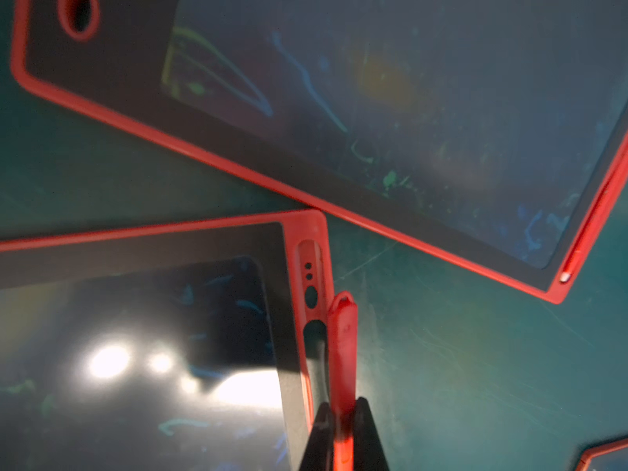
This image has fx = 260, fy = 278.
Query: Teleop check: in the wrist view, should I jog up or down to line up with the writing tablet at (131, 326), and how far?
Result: Up: 3.3 centimetres.
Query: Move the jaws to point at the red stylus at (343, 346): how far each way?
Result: Right: 0.1 centimetres; up: 3.1 centimetres.
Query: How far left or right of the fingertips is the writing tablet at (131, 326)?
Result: Left: 6.5 centimetres.
